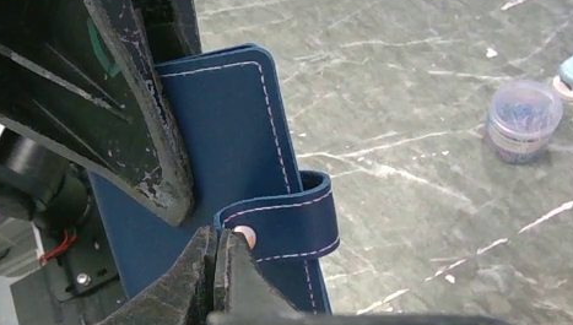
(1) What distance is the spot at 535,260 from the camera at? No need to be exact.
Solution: approximately 48 cm
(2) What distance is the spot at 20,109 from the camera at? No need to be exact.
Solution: approximately 16 cm
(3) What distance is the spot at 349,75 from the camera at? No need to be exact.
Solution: approximately 61 cm
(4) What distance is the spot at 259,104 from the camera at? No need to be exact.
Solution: approximately 15 cm
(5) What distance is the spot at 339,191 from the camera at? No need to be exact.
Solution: approximately 54 cm
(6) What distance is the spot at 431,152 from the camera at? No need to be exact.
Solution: approximately 54 cm
